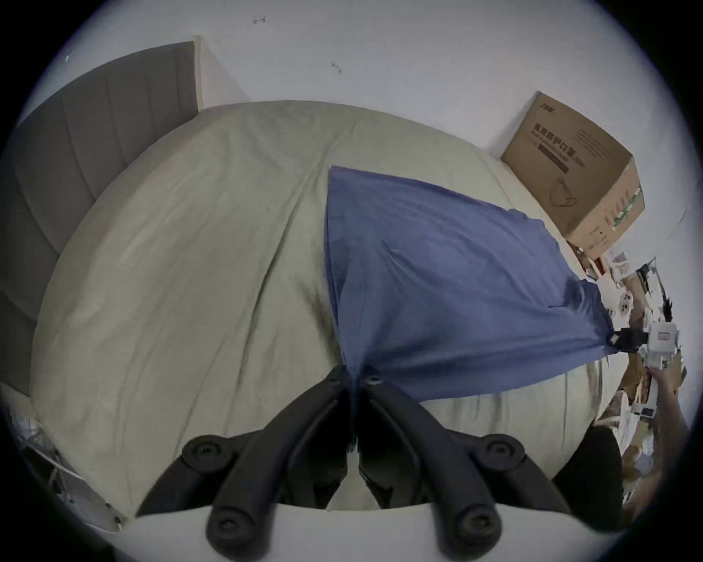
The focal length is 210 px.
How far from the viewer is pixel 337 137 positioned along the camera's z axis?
417 mm

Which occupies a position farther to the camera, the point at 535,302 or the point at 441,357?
the point at 535,302

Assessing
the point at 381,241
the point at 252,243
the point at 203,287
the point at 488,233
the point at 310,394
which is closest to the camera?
the point at 310,394

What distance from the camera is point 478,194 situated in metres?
0.41

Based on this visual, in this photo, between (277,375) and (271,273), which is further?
(271,273)

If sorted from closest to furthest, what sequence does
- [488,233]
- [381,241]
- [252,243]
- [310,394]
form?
[310,394] → [252,243] → [381,241] → [488,233]

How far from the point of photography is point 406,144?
0.48 metres

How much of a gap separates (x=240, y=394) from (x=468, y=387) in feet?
0.70

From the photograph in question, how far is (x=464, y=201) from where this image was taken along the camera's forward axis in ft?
1.18

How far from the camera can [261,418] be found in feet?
0.44

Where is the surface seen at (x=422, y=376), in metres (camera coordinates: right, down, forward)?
(0.063, 0.085, 0.169)

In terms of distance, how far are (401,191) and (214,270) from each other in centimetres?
29.3

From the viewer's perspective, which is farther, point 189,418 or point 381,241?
point 381,241

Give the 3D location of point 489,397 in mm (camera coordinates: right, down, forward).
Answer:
(151, 127, 173)

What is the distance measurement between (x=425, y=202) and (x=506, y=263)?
17.1 cm

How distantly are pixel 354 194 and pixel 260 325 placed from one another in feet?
0.73

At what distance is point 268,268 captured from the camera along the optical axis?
20.7cm

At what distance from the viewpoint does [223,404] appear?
5.23 inches

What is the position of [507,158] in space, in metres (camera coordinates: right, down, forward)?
(0.828, -0.658, 0.773)

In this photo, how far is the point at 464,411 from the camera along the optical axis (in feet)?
0.54

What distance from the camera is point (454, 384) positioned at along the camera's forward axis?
6.72 inches

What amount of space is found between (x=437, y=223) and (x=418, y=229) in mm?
44

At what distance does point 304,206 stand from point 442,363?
249 mm
